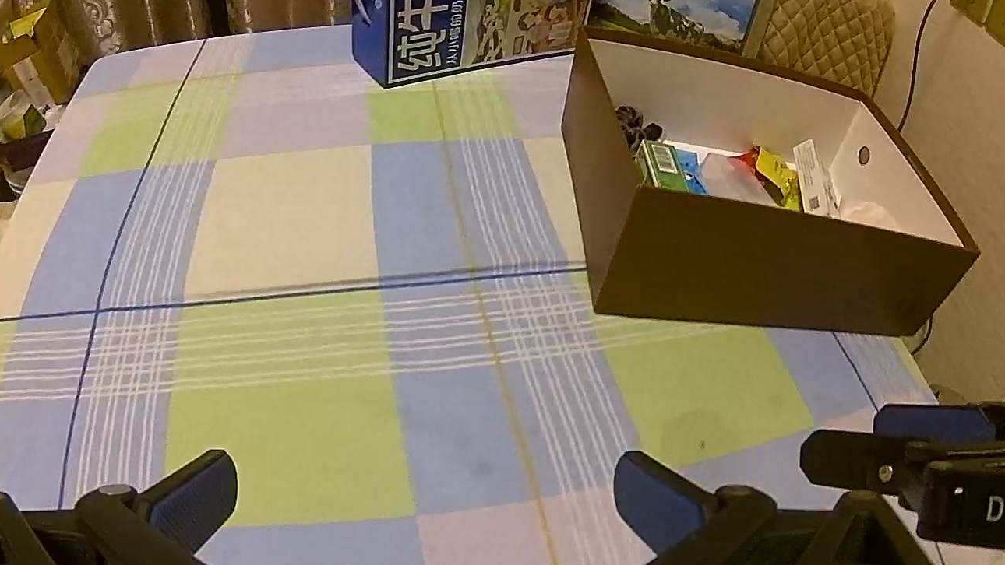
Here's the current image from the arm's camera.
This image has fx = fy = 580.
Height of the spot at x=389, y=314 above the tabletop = 0mm
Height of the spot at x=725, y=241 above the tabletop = 86mm
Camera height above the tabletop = 317mm
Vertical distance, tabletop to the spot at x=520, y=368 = 0mm
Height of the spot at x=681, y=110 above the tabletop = 46mm
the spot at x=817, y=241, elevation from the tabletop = 100mm
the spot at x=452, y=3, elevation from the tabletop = 93mm
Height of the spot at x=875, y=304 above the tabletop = 45mm
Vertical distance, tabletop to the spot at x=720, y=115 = 49mm
